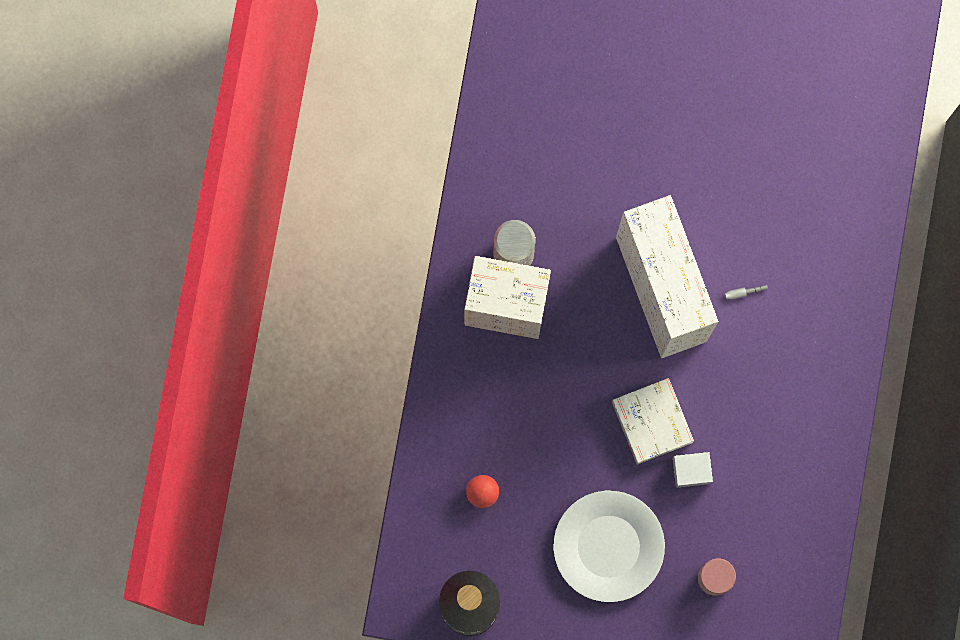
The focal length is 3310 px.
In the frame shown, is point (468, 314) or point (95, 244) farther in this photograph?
point (95, 244)

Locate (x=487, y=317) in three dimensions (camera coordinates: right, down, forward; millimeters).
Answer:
(10, -3, 4220)

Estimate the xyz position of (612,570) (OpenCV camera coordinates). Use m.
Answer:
(0.172, 0.326, 4.306)

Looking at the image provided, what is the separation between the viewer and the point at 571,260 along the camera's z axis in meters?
4.360

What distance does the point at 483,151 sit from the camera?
437.8 cm

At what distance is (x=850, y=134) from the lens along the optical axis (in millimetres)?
4381

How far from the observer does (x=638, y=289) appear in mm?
4313

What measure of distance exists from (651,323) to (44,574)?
1340 millimetres

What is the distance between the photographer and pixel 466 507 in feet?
14.174

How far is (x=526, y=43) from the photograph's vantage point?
14.421 feet

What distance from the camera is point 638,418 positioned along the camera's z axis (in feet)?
14.130

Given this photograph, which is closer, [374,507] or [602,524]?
[602,524]

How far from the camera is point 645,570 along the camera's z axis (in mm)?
4298

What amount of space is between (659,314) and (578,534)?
33.9 cm

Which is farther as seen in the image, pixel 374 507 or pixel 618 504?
pixel 374 507

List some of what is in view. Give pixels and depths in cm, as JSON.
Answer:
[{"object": "bottle", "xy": [469, 603], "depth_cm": 400.5}]

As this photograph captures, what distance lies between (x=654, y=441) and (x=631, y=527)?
117 millimetres

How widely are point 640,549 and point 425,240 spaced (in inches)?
43.04
